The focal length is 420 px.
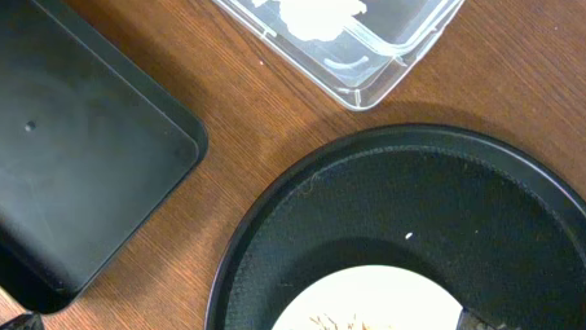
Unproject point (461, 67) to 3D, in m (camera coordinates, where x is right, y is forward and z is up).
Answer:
(0.155, 0.410, 0.090)

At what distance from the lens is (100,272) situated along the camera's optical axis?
303mm

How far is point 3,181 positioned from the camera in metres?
0.322

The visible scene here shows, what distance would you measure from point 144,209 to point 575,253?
0.378 meters

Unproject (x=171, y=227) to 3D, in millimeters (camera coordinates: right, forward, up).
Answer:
(-102, 340, -52)

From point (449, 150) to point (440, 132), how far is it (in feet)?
0.067

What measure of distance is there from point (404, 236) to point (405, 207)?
25mm

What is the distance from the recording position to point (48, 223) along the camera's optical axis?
12.69 inches

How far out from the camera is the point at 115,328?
31.9 cm

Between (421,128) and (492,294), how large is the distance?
0.510ft

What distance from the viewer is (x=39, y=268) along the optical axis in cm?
31.5

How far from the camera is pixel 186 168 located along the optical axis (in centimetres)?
34.7

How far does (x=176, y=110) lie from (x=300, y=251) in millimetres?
156

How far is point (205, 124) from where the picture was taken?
359 millimetres

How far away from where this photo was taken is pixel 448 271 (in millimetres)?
370

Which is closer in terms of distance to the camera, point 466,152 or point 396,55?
point 396,55

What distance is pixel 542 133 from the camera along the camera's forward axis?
1.349 ft

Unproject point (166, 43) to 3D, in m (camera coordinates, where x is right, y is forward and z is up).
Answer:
(-0.113, 0.367, 0.107)

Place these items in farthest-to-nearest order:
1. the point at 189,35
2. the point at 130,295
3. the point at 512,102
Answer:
the point at 512,102, the point at 189,35, the point at 130,295

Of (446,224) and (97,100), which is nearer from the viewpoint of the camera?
(97,100)

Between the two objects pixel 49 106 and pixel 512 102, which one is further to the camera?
pixel 512 102

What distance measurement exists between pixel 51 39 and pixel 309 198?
261 mm

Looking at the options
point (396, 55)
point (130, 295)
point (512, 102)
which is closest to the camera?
point (396, 55)
